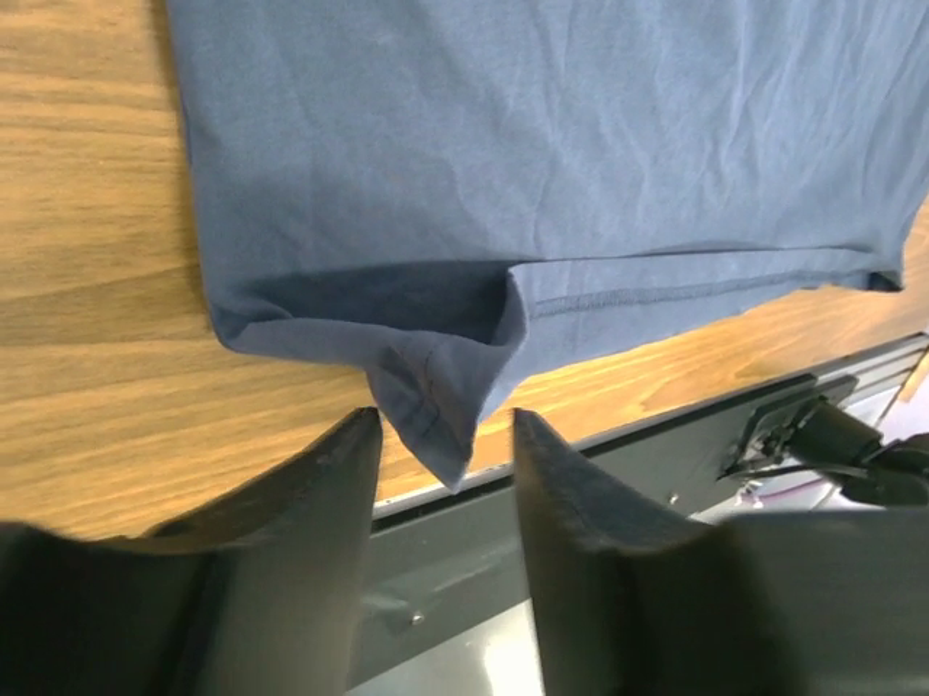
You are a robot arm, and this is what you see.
How far do the fingertips need to slide left or right to match up with the blue cloth at <459, 199>? right by 0.3 centimetres
Quick check: fingertips to the blue cloth at <459, 199>, along the approach axis, how far? 8.3 centimetres
